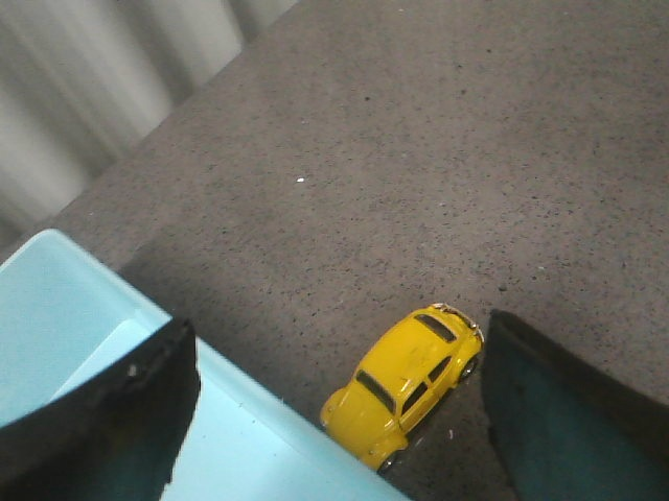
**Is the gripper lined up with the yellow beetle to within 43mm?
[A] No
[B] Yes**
[A]

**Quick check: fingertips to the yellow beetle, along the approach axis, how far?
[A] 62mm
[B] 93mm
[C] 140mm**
[C]

